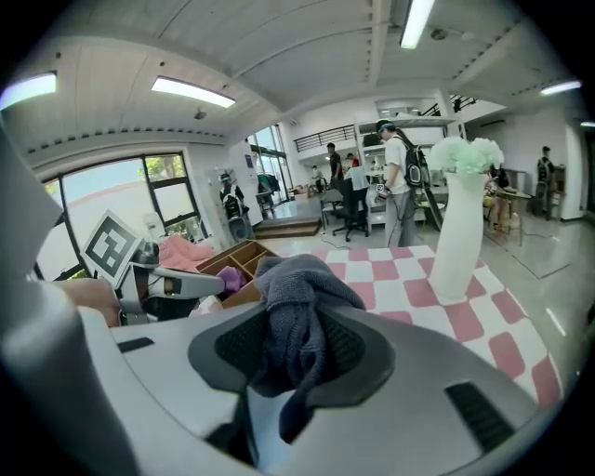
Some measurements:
Query: What's the camera's distance to point (235, 235), in m?
Result: about 2.79m
Query: Can you tell how far point (211, 178) is from the camera, in m?
Result: about 2.65m
Query: Depth-wise, point (363, 191) or point (248, 158): which comes first?
Result: point (363, 191)
Query: distance from camera to point (234, 145), in m?
Result: about 3.56m
Query: Report the depth value at point (175, 166). (in m)
Result: about 2.46m
Query: How far from the camera would you say point (193, 175) is, in m?
Result: about 2.56m
Query: dist point (248, 158) to point (175, 166), in m?
Result: about 2.21m
